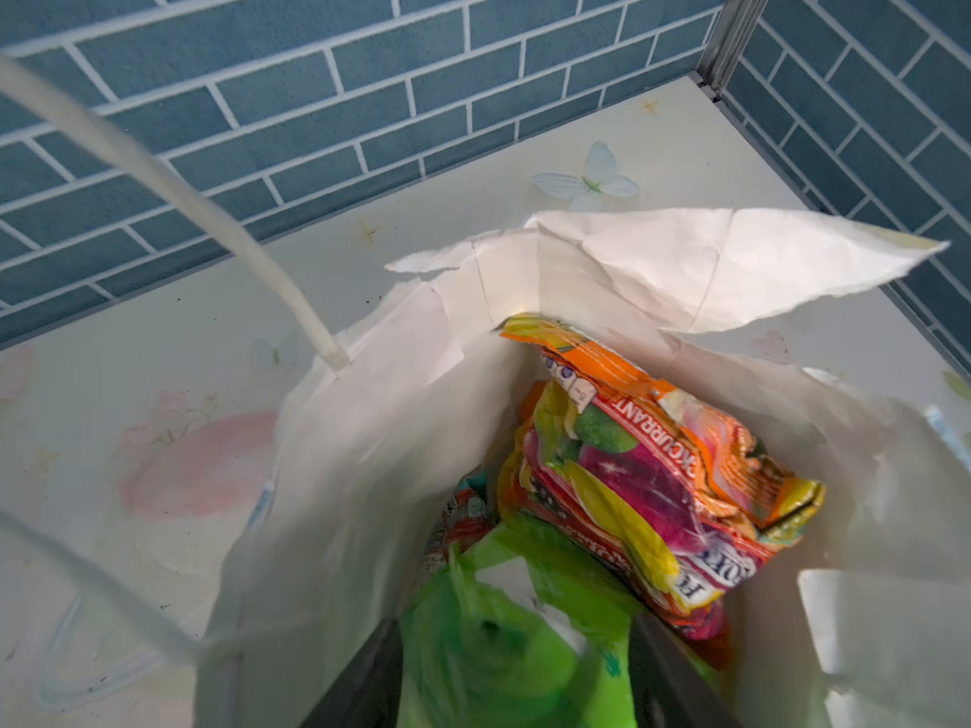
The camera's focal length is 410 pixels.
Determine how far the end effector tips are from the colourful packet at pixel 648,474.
2.3 in
